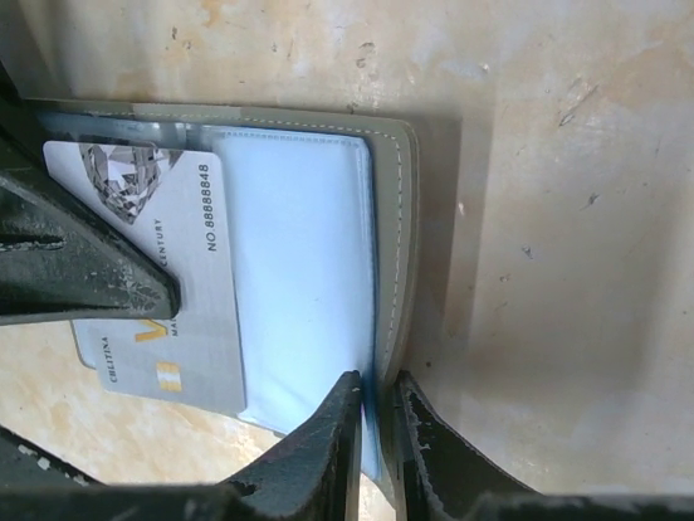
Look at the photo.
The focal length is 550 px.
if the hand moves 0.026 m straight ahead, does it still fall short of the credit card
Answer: Yes.
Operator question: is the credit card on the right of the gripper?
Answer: No.
